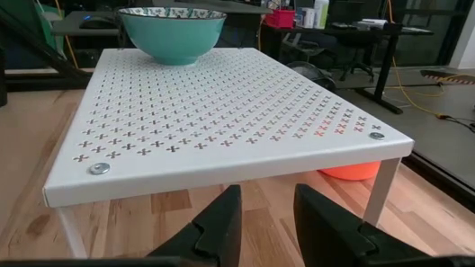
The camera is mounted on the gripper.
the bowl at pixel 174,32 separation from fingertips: 237 millimeters
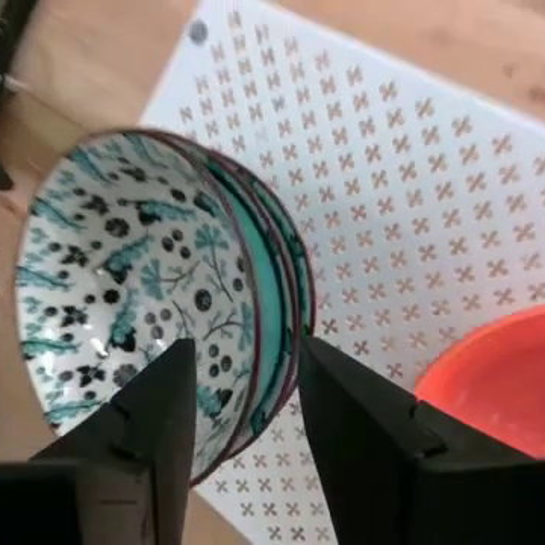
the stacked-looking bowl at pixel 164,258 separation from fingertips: 112 millimeters
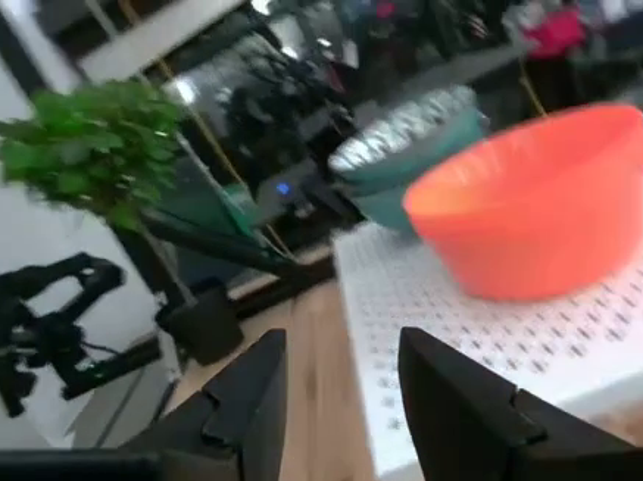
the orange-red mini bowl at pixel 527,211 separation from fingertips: 130 millimeters
